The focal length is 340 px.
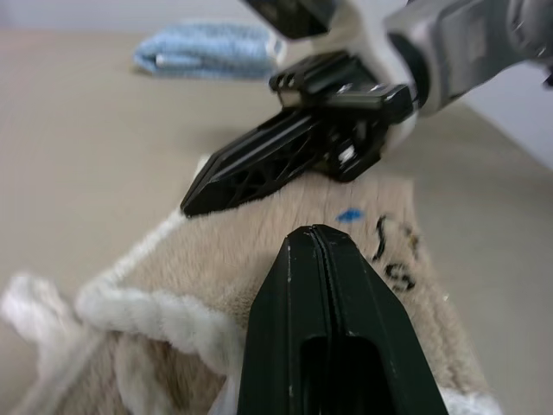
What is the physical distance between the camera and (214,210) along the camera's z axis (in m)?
0.152

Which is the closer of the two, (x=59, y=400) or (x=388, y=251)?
(x=59, y=400)

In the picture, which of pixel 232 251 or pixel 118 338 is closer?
pixel 118 338

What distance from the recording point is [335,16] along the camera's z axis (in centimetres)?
15.2

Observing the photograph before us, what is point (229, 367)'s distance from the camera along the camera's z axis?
0.082 metres

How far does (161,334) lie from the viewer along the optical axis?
92mm

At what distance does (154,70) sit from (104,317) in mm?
372

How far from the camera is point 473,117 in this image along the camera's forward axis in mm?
320

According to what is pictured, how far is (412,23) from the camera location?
17.1 cm

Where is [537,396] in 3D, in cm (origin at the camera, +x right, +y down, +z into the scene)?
(8.3, 5.9, 10.9)

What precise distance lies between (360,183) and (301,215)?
0.045 meters

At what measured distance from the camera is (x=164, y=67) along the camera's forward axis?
397mm

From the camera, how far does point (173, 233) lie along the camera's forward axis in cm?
13.5

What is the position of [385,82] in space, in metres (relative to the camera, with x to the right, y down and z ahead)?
(0.049, -0.059, 0.155)

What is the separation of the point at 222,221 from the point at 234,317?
0.057m

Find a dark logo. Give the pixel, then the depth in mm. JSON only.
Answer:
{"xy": [392, 254], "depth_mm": 121}

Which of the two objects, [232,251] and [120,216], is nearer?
[232,251]

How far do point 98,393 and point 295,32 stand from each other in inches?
6.51
